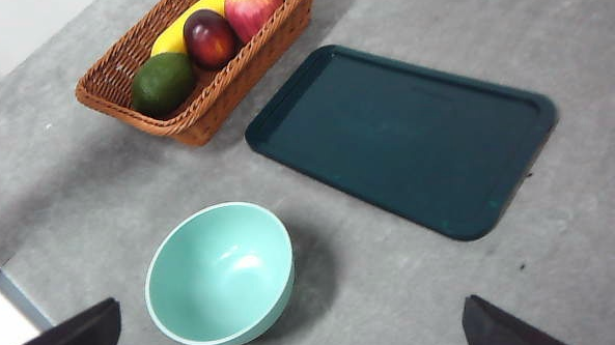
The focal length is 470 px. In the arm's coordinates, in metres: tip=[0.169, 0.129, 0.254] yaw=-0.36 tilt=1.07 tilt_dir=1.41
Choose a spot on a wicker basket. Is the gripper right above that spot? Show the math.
Wicker basket: at (199, 128)
Where the gripper would land: below the image
Gap right in the image: about -0.168 m
Gap up in the image: about 0.311 m
Image right, in the arm's axes = (cos(yaw), sin(yaw)) = (cos(-0.36), sin(-0.36)) = (0.936, -0.352)
Image up, in the arm's axes = (-sin(yaw), cos(yaw)) = (0.352, 0.936)
Move = gap right * image right + gap up * image up = -0.168 * (0.936, -0.352) + 0.311 * (0.352, 0.936) = (-0.048, 0.350) m
Goal = tip + move = (0.169, 0.129) + (-0.048, 0.350) = (0.121, 0.479) m
Distance to move = sqrt((-0.048)^2 + 0.350^2) = 0.353 m
Lined up (within 0.02 m)? 0.353 >= 0.02, so no
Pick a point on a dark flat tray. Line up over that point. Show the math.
Dark flat tray: at (408, 134)
Where the gripper would land: below the image
Gap right in the image: about 0.041 m
Gap up in the image: about 0.274 m
Image right, in the arm's axes = (cos(yaw), sin(yaw)) = (cos(-0.36), sin(-0.36)) = (0.936, -0.352)
Image up, in the arm's axes = (-sin(yaw), cos(yaw)) = (0.352, 0.936)
Move = gap right * image right + gap up * image up = 0.041 * (0.936, -0.352) + 0.274 * (0.352, 0.936) = (0.135, 0.242) m
Goal = tip + move = (0.169, 0.129) + (0.135, 0.242) = (0.304, 0.371) m
Distance to move = sqrt(0.135^2 + 0.242^2) = 0.277 m
Lined up already (within 0.02 m)? 0.277 >= 0.02, so no
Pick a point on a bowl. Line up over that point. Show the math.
Bowl: at (221, 274)
Where the gripper would land: below the image
Gap right in the image: about -0.138 m
Gap up in the image: about 0.148 m
Image right, in the arm's axes = (cos(yaw), sin(yaw)) = (cos(-0.36), sin(-0.36)) = (0.936, -0.352)
Image up, in the arm's axes = (-sin(yaw), cos(yaw)) = (0.352, 0.936)
Move = gap right * image right + gap up * image up = -0.138 * (0.936, -0.352) + 0.148 * (0.352, 0.936) = (-0.077, 0.187) m
Goal = tip + move = (0.169, 0.129) + (-0.077, 0.187) = (0.092, 0.316) m
Distance to move = sqrt((-0.077)^2 + 0.187^2) = 0.202 m
Lined up already (within 0.02 m)? 0.202 >= 0.02, so no
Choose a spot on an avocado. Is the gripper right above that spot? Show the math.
Avocado: at (164, 82)
Where the gripper would land: below the image
Gap right in the image: about -0.205 m
Gap up in the image: about 0.367 m
Image right, in the arm's axes = (cos(yaw), sin(yaw)) = (cos(-0.36), sin(-0.36)) = (0.936, -0.352)
Image up, in the arm's axes = (-sin(yaw), cos(yaw)) = (0.352, 0.936)
Move = gap right * image right + gap up * image up = -0.205 * (0.936, -0.352) + 0.367 * (0.352, 0.936) = (-0.063, 0.416) m
Goal = tip + move = (0.169, 0.129) + (-0.063, 0.416) = (0.106, 0.545) m
Distance to move = sqrt((-0.063)^2 + 0.416^2) = 0.421 m
Lined up (within 0.02 m)? 0.421 >= 0.02, so no
